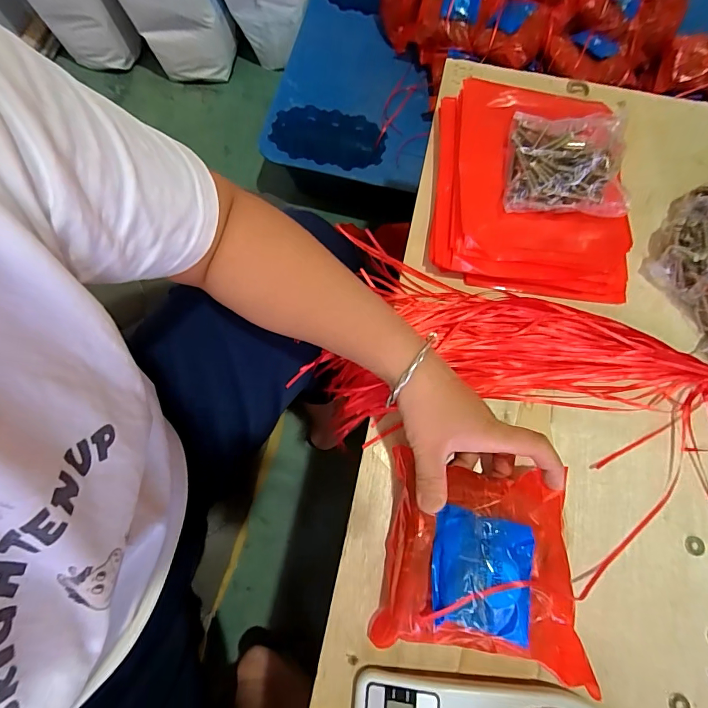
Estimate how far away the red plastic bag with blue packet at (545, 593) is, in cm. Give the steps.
Opposite edges: (367, 636), (595, 677)
Actual span ≈ 17.7 cm
Span in the image = √((595 - 367)² + (677 - 636)²) = 232 px
Focal length ≈ 410 px
Depth = focal length × actual span / span in the image = 410 × 17.7 / 232 = 31.3 cm
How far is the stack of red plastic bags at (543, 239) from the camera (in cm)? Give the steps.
Opposite edges: (530, 89), (530, 293)
Actual span ≈ 21.4 cm
Span in the image = 293 - 89 = 204 px
Depth = focal length × actual span / span in the image = 410 × 21.4 / 204 = 43.0 cm
